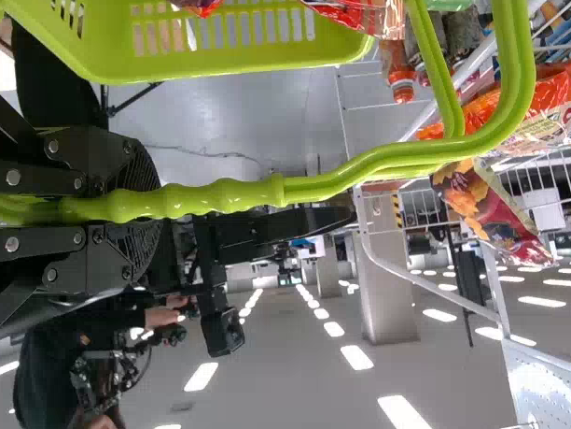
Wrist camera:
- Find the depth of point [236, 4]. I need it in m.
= 0.344
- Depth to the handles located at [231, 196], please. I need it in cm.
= 16.8
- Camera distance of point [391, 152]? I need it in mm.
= 175
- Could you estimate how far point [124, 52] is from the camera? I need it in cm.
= 34.0
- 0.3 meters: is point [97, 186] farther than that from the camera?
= no
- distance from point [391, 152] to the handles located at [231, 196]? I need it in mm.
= 78
